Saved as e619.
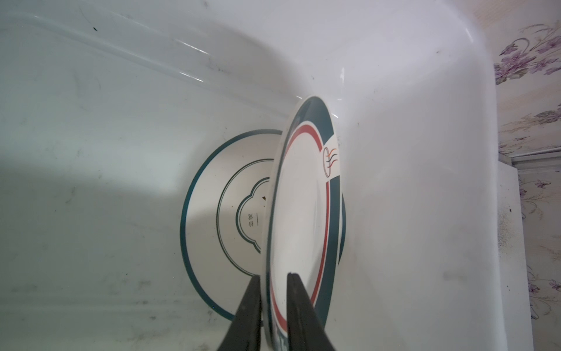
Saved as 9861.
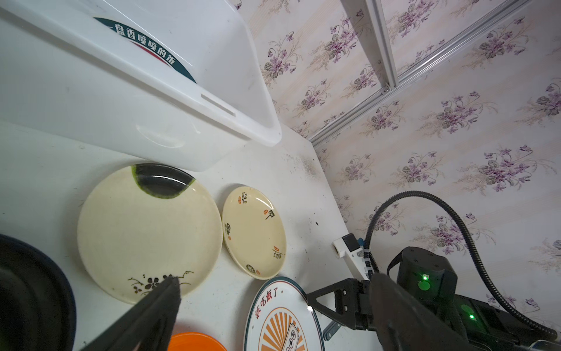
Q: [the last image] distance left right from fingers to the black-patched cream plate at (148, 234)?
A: Left: 14.2 cm
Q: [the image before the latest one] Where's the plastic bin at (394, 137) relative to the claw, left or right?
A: Right
